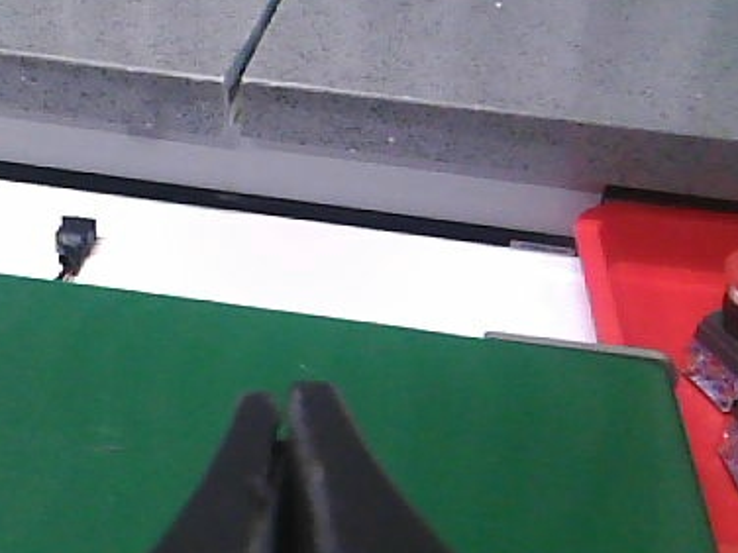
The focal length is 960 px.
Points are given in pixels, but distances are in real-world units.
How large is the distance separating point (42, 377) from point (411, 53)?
317 mm

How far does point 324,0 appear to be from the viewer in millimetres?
648

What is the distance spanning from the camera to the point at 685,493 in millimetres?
370

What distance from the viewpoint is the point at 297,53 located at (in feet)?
1.89

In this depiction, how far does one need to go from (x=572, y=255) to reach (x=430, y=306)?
10.8 centimetres

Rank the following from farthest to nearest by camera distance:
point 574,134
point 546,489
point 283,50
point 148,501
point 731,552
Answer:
point 283,50 > point 574,134 > point 731,552 > point 546,489 > point 148,501

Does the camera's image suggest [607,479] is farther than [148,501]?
Yes

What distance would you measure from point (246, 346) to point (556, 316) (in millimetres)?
215

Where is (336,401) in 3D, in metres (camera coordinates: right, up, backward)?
(-0.004, -0.014, -0.108)

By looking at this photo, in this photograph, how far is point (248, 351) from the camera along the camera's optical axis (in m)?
0.40

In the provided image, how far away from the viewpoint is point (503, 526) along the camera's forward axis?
34.8 cm

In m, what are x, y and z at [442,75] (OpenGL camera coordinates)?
(0.043, 0.119, -0.570)

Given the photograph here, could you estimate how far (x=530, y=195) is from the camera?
1.920ft

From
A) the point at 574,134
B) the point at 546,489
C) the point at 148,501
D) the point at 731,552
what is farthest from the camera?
the point at 574,134

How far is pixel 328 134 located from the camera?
1.832 feet

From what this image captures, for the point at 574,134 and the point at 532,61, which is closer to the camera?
the point at 574,134

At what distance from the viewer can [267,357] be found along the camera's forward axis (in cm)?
39.8

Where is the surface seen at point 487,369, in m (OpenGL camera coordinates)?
(0.048, -0.038, -0.408)

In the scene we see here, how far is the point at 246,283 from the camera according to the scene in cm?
54.9

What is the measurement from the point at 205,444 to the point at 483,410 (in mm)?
110

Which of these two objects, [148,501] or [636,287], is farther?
[636,287]

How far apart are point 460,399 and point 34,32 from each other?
1.166 feet

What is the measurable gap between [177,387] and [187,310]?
4.6cm
